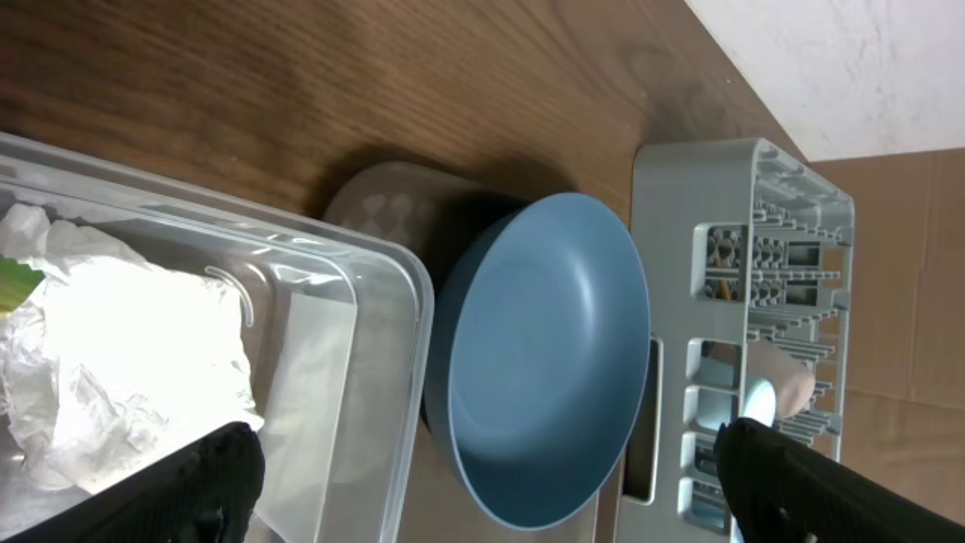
Which way is the white tissue from the gripper, left or right? Left.
If the gripper moves 91 mm in the direction it points, is it still short of the white tissue, or not? No.
